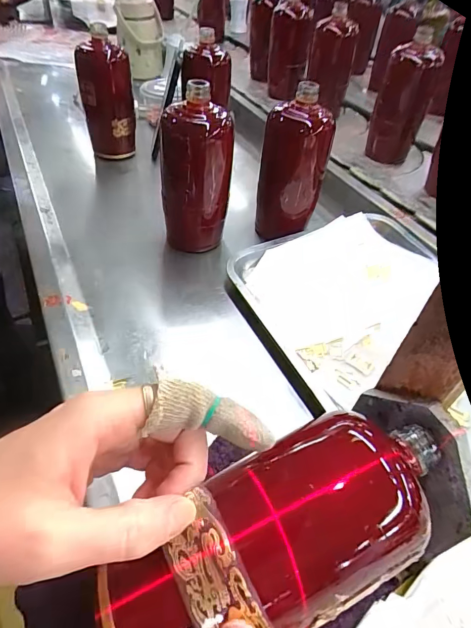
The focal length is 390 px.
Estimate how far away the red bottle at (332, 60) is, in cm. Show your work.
Edge pixels: (343, 1), (322, 106)
True size: about 21.5 cm
Size in pixels = sqrt((343 - 322)^2 + (106 - 1)^2) = 107 px
Depth = focal length * true size / size in pixels = 390 * 21.5 / 107 = 78.4 cm
